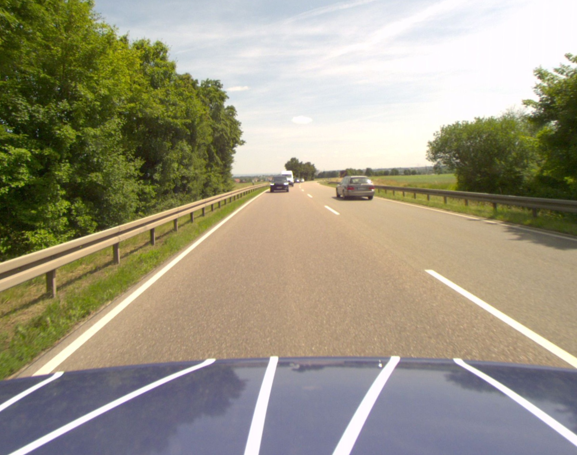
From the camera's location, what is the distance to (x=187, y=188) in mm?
19122

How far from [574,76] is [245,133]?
80.2 ft

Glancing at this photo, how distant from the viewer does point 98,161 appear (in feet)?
32.1

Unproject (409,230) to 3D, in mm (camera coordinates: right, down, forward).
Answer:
(3420, 35, 10564)

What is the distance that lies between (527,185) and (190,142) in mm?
27198

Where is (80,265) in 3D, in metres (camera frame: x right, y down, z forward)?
(-3.15, 0.55, 5.38)

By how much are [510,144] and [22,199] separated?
3372 cm

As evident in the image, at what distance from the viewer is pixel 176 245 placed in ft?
27.9

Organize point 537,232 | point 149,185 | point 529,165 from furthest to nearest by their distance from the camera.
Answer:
point 529,165 > point 149,185 > point 537,232

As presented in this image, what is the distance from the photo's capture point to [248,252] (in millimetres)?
7964

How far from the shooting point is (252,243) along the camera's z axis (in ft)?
29.7

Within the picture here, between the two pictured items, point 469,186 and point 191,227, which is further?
point 469,186

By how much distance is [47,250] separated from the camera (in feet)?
28.2

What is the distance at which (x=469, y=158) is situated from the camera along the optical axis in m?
32.6

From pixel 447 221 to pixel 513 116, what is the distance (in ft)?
102

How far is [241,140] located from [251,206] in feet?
32.9

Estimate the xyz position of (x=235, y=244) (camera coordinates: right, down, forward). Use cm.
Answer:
(-135, 39, 899)

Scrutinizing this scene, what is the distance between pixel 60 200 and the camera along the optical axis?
8436 millimetres

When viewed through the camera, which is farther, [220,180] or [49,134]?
[220,180]

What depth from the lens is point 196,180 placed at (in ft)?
65.8

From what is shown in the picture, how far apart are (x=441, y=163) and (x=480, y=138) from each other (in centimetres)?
574

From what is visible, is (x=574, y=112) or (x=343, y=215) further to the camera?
(x=343, y=215)

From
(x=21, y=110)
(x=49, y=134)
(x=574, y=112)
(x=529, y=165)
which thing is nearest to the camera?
(x=21, y=110)
